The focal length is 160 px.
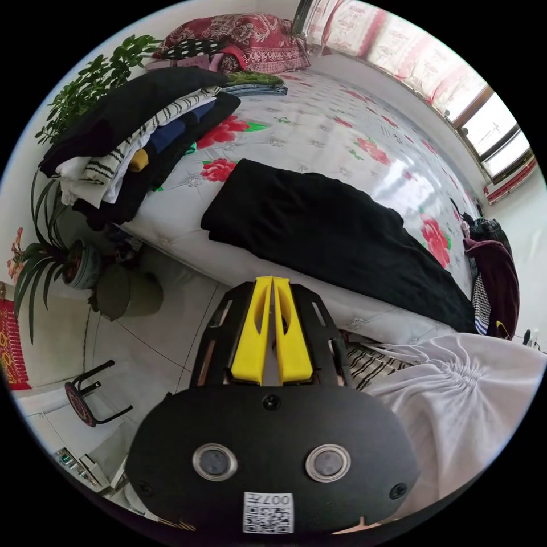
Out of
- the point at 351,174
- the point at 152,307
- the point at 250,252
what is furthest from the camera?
the point at 152,307

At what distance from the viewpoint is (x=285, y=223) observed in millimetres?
220

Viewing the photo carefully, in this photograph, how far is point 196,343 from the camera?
814 mm

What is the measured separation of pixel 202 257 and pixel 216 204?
80 mm

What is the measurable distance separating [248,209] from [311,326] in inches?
7.29

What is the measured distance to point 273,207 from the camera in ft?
0.717

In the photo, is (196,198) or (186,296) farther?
(186,296)

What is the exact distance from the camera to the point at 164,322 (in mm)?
811

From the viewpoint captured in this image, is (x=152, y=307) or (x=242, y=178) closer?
(x=242, y=178)

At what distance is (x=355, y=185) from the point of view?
0.969ft

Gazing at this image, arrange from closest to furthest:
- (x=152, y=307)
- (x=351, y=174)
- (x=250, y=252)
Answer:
(x=250, y=252)
(x=351, y=174)
(x=152, y=307)

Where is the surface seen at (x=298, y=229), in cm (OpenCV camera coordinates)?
(3.2, -6.8, 22.3)

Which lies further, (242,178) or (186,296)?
(186,296)

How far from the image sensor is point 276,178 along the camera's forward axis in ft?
0.724

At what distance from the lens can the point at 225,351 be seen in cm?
6.6

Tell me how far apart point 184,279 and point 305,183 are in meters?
0.908

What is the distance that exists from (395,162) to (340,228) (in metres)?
0.466

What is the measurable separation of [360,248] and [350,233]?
0.030 meters

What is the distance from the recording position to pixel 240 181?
0.213m

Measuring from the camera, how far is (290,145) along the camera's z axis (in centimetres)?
29.2

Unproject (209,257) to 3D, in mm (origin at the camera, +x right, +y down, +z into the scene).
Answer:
(-99, -29, 224)

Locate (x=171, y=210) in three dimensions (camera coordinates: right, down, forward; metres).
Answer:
(-0.170, -0.107, 0.213)

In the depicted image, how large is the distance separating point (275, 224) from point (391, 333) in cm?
28.2
